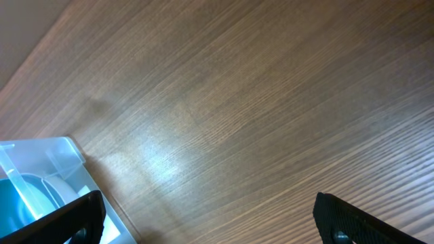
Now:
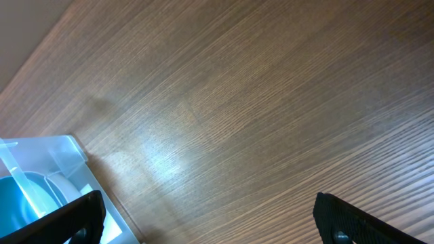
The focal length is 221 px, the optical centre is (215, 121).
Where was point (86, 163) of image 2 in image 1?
[84, 164]
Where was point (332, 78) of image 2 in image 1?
[329, 78]
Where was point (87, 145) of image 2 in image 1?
[85, 146]
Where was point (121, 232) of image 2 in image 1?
[119, 233]
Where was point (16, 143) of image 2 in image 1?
[13, 145]
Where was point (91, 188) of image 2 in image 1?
[89, 190]
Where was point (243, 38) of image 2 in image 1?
[240, 39]
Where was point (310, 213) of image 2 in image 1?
[309, 213]
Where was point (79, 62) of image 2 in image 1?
[76, 63]
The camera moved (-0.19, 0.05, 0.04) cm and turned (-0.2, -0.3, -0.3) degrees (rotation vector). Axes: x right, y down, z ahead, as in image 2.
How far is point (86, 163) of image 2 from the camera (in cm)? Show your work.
Match in image 1: (84, 164)
Lens distortion: small
Without the rotation = (84, 164) rotated by (0.2, 0.3, 0.3) degrees = (85, 162)
Parallax in x = 85 - 86 = -1 px, too small to triangulate
Depth: about 45.3 cm
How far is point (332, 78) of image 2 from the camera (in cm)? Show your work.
Match in image 1: (329, 78)
Lens distortion: small
Without the rotation = (329, 78) rotated by (0.2, 0.3, 0.3) degrees = (331, 78)
Parallax in x = 331 - 332 = -1 px, too small to triangulate
Depth: about 31.3 cm
